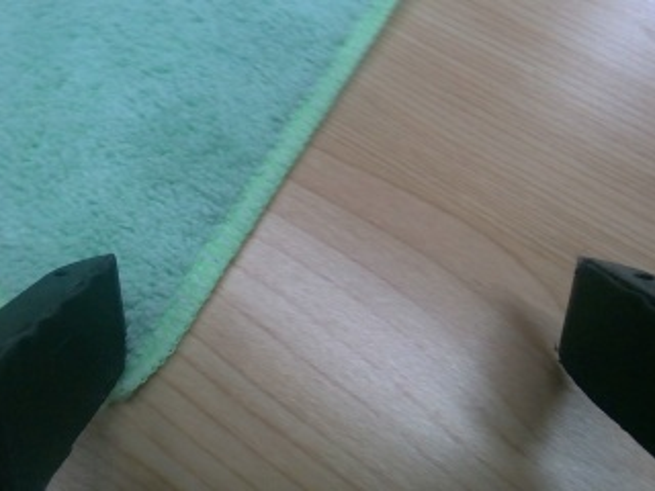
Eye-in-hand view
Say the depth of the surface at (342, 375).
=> 9.7 cm.
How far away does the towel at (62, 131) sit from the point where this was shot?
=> 11.6 cm.
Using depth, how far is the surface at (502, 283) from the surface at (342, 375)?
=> 4.5 cm.
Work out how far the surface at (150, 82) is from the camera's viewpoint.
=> 12.4 cm.
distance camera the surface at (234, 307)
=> 10.1 cm.
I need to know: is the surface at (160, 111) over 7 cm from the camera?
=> Yes.
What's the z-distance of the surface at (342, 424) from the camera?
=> 9.3 cm.
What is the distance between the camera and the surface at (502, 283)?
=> 10.9 cm.
